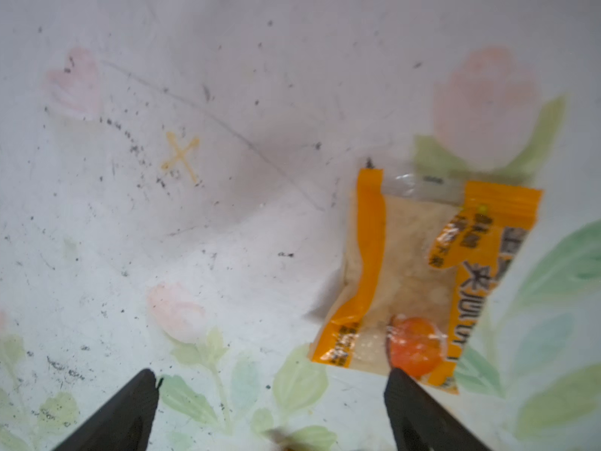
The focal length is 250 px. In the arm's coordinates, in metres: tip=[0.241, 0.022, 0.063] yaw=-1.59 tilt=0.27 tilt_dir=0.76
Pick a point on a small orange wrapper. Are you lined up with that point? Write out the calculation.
Small orange wrapper: pixel (420, 273)
Spot straight below the gripper: (285, 304)
Error right in the image ≈ 0.063 m
Error up in the image ≈ 0.029 m
Image right, in the arm's axes = (cos(yaw), sin(yaw)) = (cos(-1.59), sin(-1.59)) = (-0.019, -1.000)
Image up, in the arm's axes = (-sin(yaw), cos(yaw)) = (1.000, -0.019)
Move = error right × image right + error up × image up = 0.063 × (-0.019, -1.000) + 0.029 × (1.000, -0.019) = (0.028, -0.064) m
New position = tip + move = (0.241, 0.022) + (0.028, -0.064) = (0.269, -0.042) m
Distance to move = √(0.028² + (-0.064)²) = 0.070 m
Lined up (within 0.02 m)? 0.070 ≥ 0.02, so no
